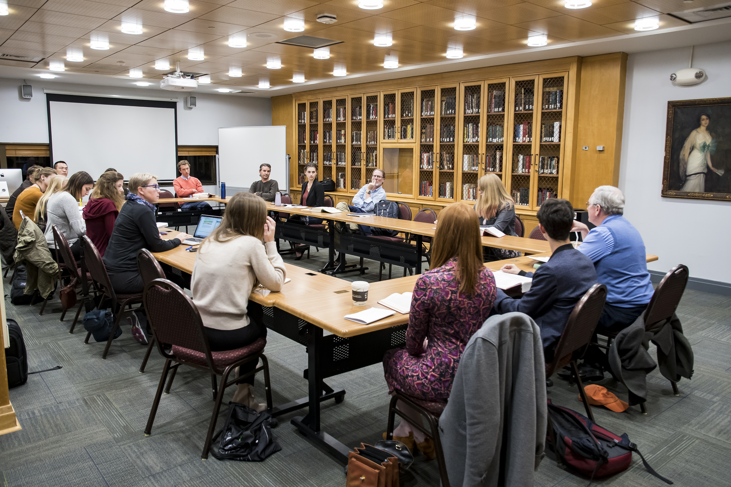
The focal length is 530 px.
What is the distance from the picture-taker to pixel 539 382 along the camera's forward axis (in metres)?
1.78

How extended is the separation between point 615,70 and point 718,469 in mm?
4976

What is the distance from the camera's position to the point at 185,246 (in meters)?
4.32

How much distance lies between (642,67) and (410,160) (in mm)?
3499

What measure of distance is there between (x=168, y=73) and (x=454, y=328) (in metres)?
7.70

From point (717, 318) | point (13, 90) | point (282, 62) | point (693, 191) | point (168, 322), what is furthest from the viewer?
point (13, 90)

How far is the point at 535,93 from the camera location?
264 inches

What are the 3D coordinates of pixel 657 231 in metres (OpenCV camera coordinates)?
(3.46, -0.14, 6.23)

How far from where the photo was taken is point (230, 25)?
16.9 ft

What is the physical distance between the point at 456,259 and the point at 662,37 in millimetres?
4737

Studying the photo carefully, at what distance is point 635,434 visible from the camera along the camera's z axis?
276cm

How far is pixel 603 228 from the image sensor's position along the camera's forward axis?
3143mm

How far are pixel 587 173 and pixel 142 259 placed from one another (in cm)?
542

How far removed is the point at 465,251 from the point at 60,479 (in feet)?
6.61

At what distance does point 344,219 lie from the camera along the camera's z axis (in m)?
6.09

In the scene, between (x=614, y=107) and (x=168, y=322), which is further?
(x=614, y=107)

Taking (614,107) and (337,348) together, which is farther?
(614,107)

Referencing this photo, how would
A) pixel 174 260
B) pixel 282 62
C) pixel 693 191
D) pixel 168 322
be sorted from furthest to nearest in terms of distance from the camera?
pixel 282 62 → pixel 693 191 → pixel 174 260 → pixel 168 322

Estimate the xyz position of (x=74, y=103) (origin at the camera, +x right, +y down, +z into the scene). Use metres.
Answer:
(-5.35, -2.57, 9.65)

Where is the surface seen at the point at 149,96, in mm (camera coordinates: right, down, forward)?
(-4273, -2918, 10414)

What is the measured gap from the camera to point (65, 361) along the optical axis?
12.0ft

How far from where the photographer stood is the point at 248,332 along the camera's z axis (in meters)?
2.59

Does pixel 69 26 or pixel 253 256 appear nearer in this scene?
pixel 253 256
